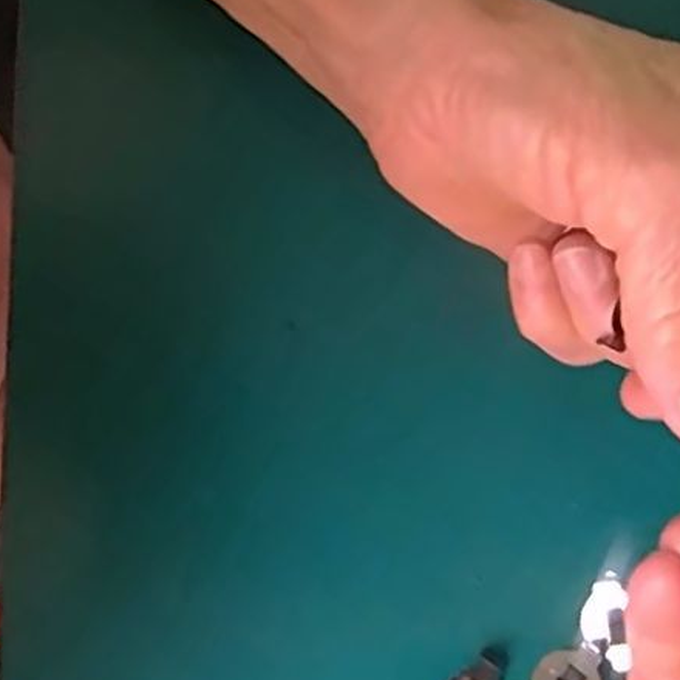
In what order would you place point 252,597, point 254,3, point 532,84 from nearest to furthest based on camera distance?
point 532,84, point 254,3, point 252,597

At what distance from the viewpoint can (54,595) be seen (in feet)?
0.835

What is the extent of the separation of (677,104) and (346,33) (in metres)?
0.073

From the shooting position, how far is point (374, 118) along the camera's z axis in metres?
0.215

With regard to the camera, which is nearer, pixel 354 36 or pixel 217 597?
pixel 354 36

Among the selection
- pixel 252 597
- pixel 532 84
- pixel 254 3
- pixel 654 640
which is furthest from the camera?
pixel 252 597

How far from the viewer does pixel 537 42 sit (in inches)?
7.35

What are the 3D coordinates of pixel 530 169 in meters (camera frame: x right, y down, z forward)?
(0.039, -0.035, 0.191)

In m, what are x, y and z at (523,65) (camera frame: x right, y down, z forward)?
(0.036, -0.054, 0.185)

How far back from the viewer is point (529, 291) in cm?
22.2

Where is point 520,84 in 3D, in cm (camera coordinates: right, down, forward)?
(3.5, -5.0, 18.4)

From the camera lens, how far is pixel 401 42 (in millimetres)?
200

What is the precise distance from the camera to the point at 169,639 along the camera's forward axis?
0.828 ft

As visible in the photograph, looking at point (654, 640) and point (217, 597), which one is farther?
point (217, 597)

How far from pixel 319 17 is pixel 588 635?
0.545 ft

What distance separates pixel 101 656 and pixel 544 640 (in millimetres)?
113

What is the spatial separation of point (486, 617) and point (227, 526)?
2.81 inches

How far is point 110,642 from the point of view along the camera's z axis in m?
0.252

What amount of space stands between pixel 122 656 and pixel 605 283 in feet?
0.504

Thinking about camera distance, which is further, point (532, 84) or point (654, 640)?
point (654, 640)

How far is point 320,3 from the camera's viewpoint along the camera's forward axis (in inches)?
8.37

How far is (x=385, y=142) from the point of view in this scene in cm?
21.9

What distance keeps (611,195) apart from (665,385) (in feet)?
0.134
